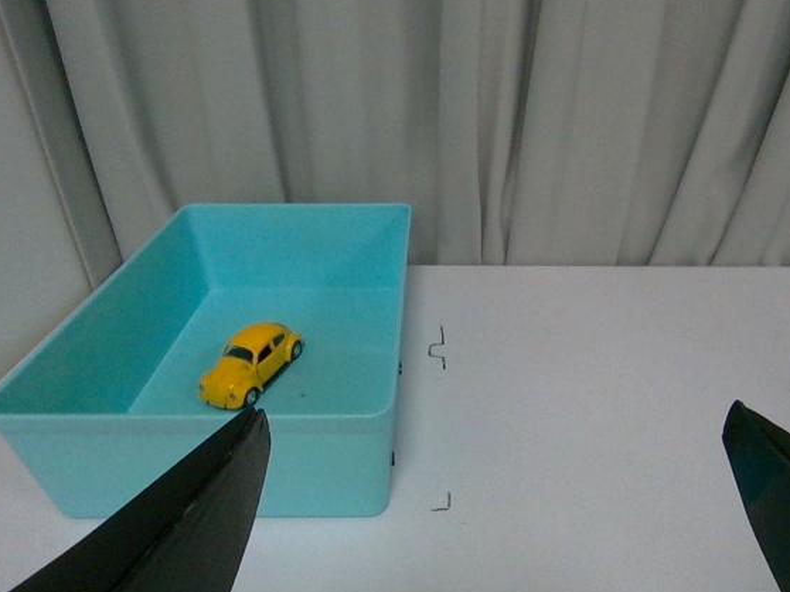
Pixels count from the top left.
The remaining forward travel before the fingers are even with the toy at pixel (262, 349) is 30.2 centimeters.
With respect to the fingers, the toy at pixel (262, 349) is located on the left.
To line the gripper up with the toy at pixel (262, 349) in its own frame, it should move 15.2 centimeters left and 20.3 centimeters down.
